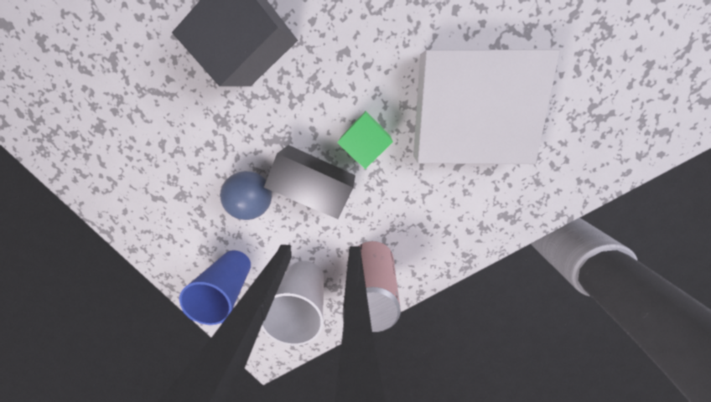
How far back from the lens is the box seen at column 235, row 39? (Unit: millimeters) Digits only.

295

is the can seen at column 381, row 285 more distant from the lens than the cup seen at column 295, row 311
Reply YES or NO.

NO

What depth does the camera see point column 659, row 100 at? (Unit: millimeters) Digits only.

379

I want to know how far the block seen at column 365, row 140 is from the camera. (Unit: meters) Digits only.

0.365

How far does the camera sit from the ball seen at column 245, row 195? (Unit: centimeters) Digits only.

38.0

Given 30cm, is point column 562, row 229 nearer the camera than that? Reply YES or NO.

NO

